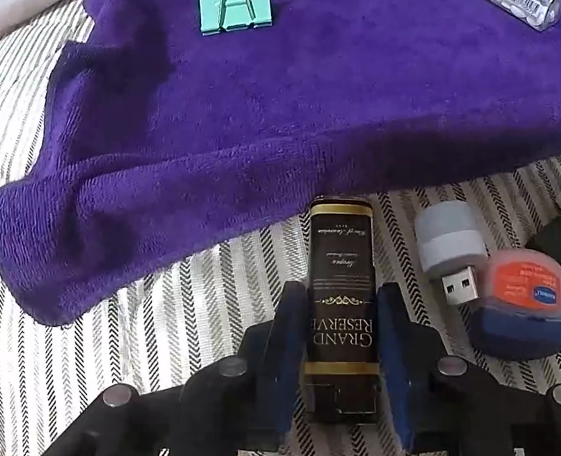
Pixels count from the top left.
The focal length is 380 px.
The purple towel @ 347,101 is how far from the camera (millimeters)? A rough figure will do.
166 millimeters
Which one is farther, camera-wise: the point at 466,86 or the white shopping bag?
no white shopping bag visible
How far away from the viewer does the point at 68,288 sit (millimeters)? A rough figure will do.
122 millimeters
Where in the image can you see a teal binder clip?
236,4
What is the Euclidean distance between the point at 437,154 and the point at 452,207 (millimeters)? A rough figure will do.
20 millimeters
